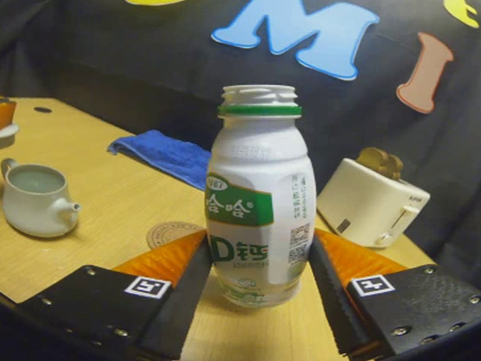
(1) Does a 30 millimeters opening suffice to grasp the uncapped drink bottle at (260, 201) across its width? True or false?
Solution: false
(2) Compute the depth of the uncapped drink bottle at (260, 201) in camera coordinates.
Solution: I'd say 10.4 centimeters.
